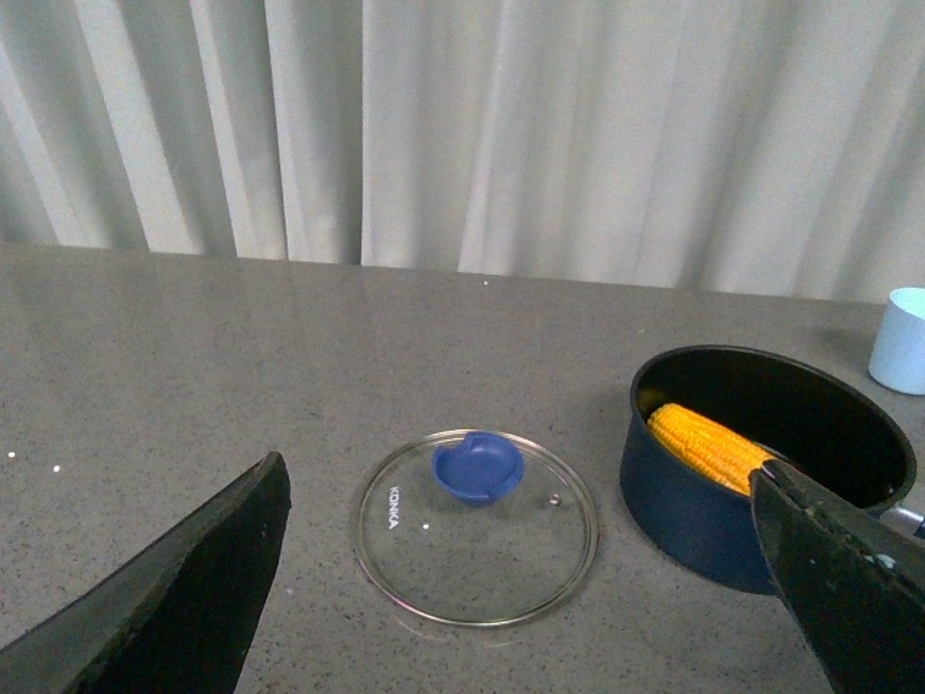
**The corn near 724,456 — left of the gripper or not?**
No.

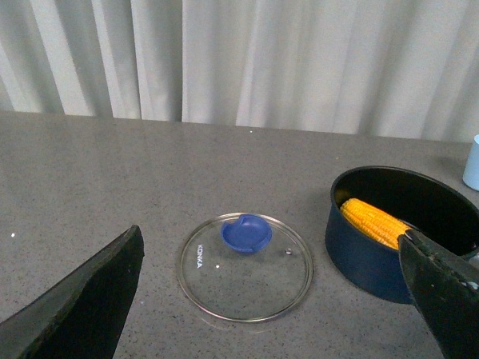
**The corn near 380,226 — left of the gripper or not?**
No.

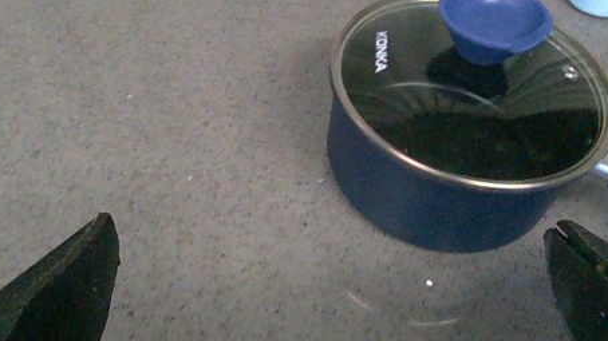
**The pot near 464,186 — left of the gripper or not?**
No.

